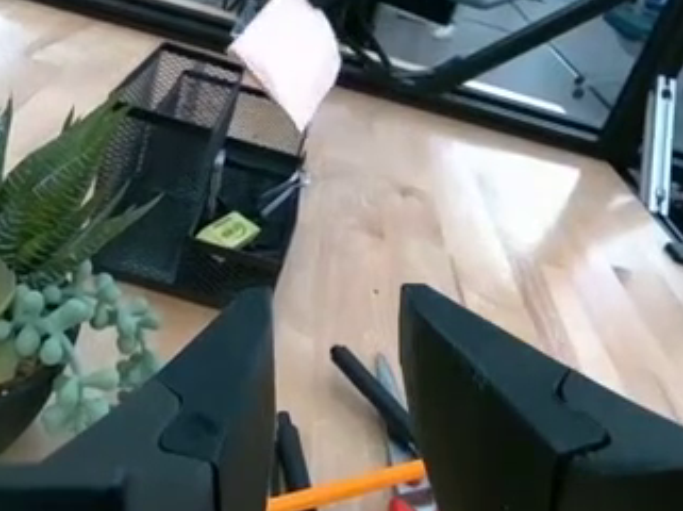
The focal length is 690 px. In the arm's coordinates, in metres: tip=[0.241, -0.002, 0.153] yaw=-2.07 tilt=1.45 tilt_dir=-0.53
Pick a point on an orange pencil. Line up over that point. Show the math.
Orange pencil: at (339, 490)
Where the gripper would land: below the picture
Offset right in the picture ≈ 0.060 m
Offset up in the picture ≈ 0.100 m
Picture right, in the arm's axes = (cos(yaw), sin(yaw)) = (cos(-2.07), sin(-2.07)) = (-0.479, -0.878)
Picture up, in the arm's axes = (-sin(yaw), cos(yaw)) = (0.878, -0.479)
Move = offset right × picture right + offset up × picture up = 0.060 × (-0.479, -0.878) + 0.100 × (0.878, -0.479) = (0.059, -0.101) m
Goal = tip + move = (0.241, -0.002) + (0.059, -0.101) = (0.300, -0.103) m
Distance to move = √(0.059² + (-0.101)²) = 0.117 m
Lined up to begin with (within 0.02 m)? 0.117 ≥ 0.02, so no
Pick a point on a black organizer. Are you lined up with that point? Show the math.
Black organizer: at (207, 145)
Where the gripper would land: below the picture
Offset right in the picture ≈ -0.021 m
Offset up in the picture ≈ 0.230 m
Picture right, in the arm's axes = (cos(yaw), sin(yaw)) = (cos(-2.07), sin(-2.07)) = (-0.479, -0.878)
Picture up, in the arm's axes = (-sin(yaw), cos(yaw)) = (0.878, -0.479)
Move = offset right × picture right + offset up × picture up = -0.021 × (-0.479, -0.878) + 0.230 × (0.878, -0.479) = (0.212, -0.092) m
Goal = tip + move = (0.241, -0.002) + (0.212, -0.092) = (0.453, -0.094) m
Distance to move = √(0.212² + (-0.092)²) = 0.231 m
Lined up (within 0.02 m)? 0.231 ≥ 0.02, so no
